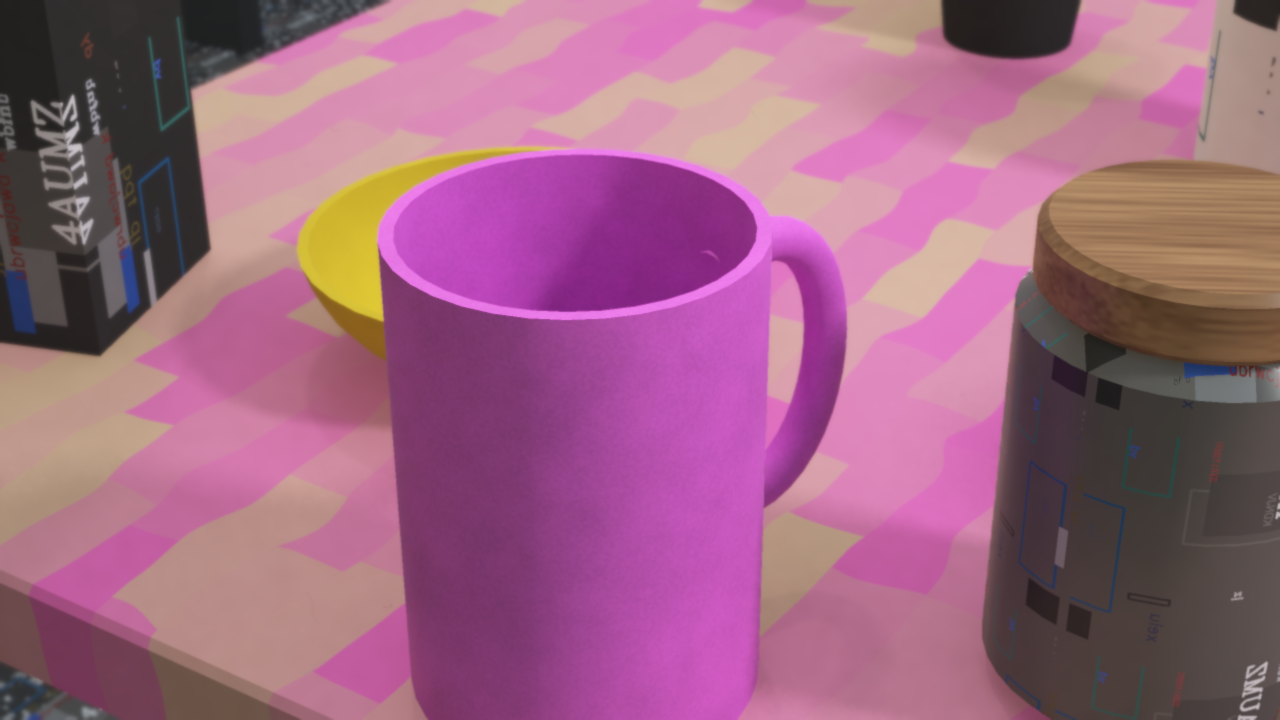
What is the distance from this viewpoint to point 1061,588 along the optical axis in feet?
1.29

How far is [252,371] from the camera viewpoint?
21.66 inches

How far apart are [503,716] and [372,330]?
0.464ft

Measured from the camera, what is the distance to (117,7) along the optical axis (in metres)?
0.54

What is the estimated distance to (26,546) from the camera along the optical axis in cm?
47.6

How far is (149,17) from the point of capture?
56.0 centimetres

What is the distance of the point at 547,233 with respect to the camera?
422mm

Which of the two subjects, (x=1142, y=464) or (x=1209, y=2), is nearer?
(x=1142, y=464)

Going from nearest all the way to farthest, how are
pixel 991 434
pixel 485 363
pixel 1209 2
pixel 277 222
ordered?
1. pixel 485 363
2. pixel 991 434
3. pixel 277 222
4. pixel 1209 2

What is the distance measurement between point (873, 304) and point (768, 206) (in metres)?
0.07

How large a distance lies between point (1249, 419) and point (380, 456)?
0.770 feet

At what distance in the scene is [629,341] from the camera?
0.35m

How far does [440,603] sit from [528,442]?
0.166ft

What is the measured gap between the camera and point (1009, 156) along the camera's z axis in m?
0.68

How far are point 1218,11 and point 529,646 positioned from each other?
1.188 feet

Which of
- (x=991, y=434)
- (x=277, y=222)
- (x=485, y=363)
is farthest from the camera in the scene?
(x=277, y=222)

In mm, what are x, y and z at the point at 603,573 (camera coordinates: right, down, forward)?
(-7, 41, 377)

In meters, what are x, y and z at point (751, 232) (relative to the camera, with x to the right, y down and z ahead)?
(0.022, -0.025, 0.391)

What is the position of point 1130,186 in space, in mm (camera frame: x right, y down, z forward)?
(99, -35, 395)

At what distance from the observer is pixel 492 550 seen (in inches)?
14.91

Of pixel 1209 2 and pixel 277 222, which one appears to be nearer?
pixel 277 222

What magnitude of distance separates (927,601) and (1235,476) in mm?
104

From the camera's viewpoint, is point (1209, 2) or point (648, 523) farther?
point (1209, 2)
